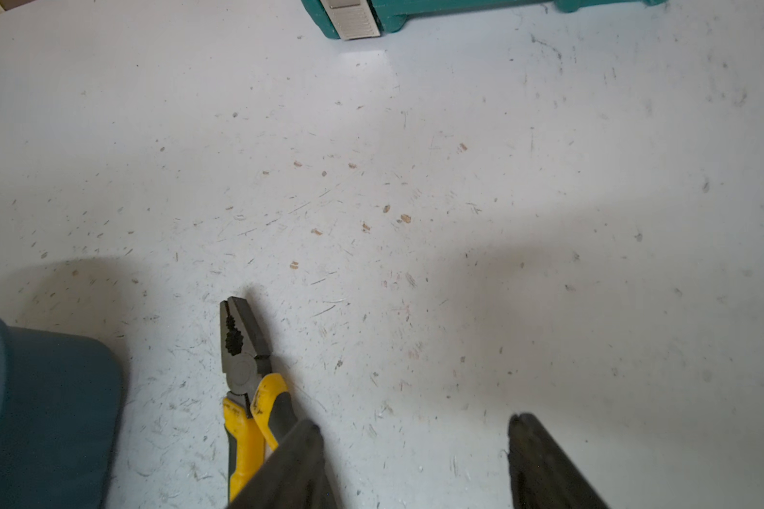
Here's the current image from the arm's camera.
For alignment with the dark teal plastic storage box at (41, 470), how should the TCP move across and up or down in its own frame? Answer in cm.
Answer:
left: 19.1, down: 7.7
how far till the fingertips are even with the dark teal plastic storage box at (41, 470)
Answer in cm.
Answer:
3.8
